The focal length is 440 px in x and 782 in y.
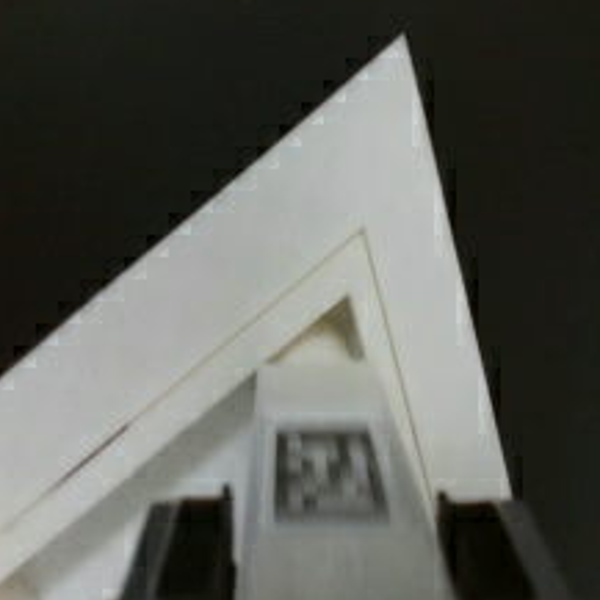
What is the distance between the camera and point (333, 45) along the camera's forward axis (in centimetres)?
13.4

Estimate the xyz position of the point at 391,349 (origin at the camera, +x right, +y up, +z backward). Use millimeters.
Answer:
(24, -7, -116)

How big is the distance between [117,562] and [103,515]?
10 millimetres

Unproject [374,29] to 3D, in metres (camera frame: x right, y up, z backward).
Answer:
(0.023, 0.047, -0.134)

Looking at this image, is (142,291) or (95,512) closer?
(142,291)

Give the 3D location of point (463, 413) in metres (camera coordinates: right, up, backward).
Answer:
(0.045, -0.017, -0.119)

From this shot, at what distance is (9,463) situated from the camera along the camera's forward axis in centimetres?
11.5

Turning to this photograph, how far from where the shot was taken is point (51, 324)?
0.457 ft

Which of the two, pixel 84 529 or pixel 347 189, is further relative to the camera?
pixel 84 529

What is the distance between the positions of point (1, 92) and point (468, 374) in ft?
0.469

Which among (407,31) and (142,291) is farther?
(407,31)

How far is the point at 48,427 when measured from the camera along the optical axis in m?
0.114

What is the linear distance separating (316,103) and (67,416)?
0.086 meters

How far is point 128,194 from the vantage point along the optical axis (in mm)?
136

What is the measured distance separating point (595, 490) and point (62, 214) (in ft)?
0.616

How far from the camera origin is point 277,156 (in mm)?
110

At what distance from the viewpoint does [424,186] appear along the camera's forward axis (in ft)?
0.368

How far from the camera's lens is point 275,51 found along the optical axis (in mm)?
133

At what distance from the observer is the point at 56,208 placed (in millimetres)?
135

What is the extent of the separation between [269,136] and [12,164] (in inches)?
3.06
